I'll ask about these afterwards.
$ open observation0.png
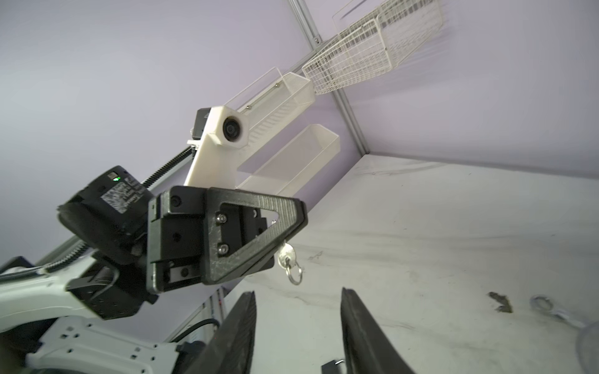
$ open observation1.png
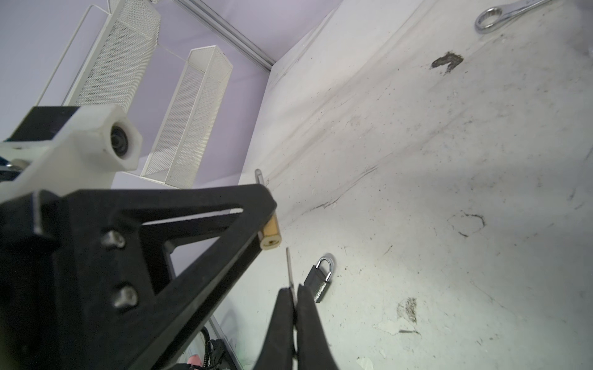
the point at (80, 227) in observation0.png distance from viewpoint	18.1 cm
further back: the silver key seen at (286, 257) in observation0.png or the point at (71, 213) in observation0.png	the point at (71, 213) in observation0.png
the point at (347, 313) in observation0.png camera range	8.3 cm
